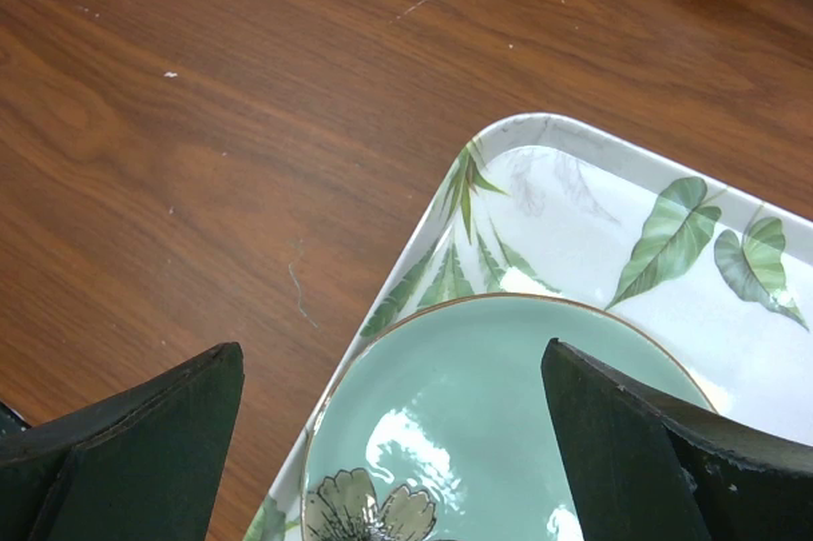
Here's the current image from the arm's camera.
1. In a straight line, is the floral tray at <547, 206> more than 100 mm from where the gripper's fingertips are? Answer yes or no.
yes
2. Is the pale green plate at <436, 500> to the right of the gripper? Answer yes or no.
yes
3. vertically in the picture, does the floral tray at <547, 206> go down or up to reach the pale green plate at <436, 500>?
down
